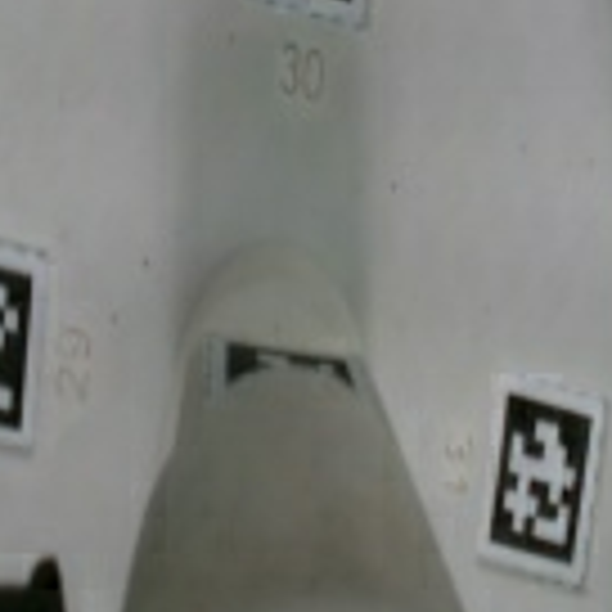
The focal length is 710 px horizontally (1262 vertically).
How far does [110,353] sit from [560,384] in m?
0.10

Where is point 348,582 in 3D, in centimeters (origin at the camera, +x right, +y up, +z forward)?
(0.4, -1.4, 6.4)

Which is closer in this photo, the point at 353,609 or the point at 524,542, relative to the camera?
the point at 353,609

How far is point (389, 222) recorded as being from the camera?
152 millimetres

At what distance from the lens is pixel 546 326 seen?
157 millimetres

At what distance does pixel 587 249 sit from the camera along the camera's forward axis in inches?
6.09

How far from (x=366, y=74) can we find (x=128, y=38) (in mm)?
49

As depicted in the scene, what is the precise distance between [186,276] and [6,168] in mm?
38

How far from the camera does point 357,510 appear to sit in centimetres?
7.4

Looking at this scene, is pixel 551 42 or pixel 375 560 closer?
pixel 375 560

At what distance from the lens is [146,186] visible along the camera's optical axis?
14.9 centimetres

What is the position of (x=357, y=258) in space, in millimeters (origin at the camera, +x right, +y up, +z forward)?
(11, 6, 153)

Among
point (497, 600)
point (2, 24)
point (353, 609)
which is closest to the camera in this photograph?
point (353, 609)

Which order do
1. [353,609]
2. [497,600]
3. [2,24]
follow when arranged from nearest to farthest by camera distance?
[353,609] → [2,24] → [497,600]

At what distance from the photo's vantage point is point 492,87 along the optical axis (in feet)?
0.49

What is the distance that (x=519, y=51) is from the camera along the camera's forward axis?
0.15 meters

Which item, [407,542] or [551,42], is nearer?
[407,542]

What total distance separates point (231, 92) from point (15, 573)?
0.245ft

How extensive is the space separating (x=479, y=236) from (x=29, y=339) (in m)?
0.10

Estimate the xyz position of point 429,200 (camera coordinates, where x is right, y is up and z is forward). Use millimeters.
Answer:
(27, 13, 152)

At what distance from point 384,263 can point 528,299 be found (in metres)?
0.03

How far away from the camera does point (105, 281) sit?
15.1 centimetres

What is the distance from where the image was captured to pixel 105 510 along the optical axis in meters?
0.16
